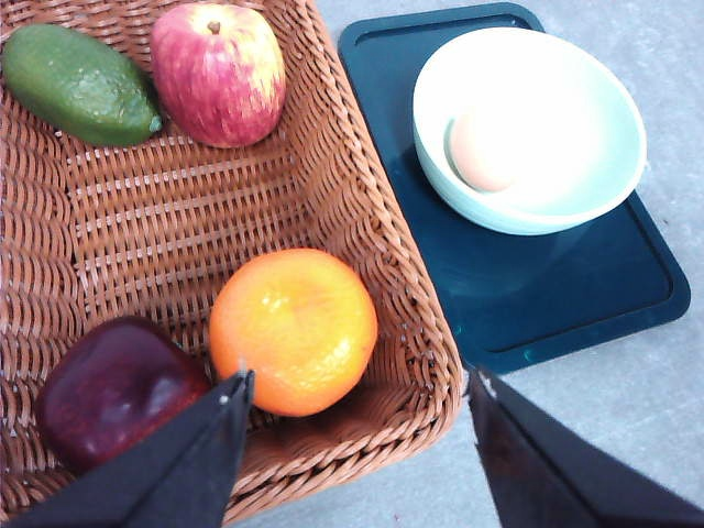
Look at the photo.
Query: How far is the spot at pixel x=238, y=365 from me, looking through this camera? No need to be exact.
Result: 21 centimetres.
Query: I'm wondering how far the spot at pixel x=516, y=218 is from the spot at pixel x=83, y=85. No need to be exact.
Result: 24 centimetres.
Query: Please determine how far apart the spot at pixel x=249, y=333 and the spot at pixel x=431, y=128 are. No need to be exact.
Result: 18 centimetres.
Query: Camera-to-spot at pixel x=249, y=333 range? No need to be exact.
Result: 21 centimetres.
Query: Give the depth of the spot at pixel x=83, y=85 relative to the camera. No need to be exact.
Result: 26 centimetres.
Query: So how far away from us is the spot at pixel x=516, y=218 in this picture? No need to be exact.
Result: 27 centimetres.
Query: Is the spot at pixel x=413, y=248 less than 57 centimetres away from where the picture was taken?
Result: Yes.
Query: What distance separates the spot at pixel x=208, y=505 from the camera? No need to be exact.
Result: 10 centimetres.
